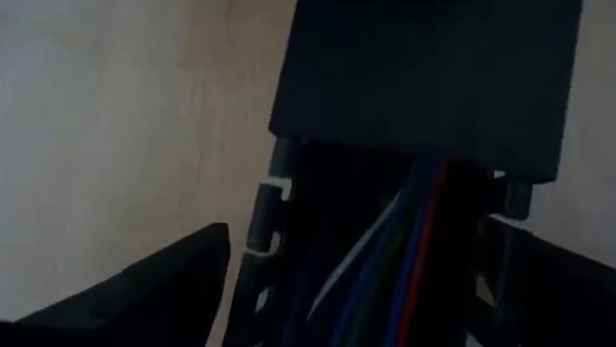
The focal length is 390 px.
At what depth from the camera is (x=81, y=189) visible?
0.127m

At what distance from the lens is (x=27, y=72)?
0.438ft

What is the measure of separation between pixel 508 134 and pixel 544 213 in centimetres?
3.9

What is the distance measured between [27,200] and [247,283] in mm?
89

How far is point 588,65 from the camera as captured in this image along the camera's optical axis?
4.01 inches

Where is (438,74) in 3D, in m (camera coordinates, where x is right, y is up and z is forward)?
(0.027, 0.020, 0.079)

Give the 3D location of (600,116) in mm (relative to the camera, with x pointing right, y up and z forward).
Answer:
(78, 15, 100)

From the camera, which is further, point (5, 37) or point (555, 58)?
point (5, 37)

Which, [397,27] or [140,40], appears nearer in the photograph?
[397,27]

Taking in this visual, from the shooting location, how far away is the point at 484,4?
0.255 ft

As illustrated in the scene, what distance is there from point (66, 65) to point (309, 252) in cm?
10.4

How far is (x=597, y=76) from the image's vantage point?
0.101m

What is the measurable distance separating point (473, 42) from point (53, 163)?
128 mm

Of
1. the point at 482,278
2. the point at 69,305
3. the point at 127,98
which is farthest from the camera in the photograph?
the point at 127,98

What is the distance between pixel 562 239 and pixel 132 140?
0.129m

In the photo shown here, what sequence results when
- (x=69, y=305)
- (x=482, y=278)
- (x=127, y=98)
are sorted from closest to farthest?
(x=69, y=305) → (x=482, y=278) → (x=127, y=98)

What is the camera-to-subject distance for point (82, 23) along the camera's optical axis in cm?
13.2

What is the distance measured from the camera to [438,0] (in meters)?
0.079

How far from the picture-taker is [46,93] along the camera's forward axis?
131 millimetres

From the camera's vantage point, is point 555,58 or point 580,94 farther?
point 580,94

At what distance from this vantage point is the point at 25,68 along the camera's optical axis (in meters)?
0.134

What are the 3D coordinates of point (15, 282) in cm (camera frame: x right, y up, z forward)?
(-9.3, -3.5, 12.7)
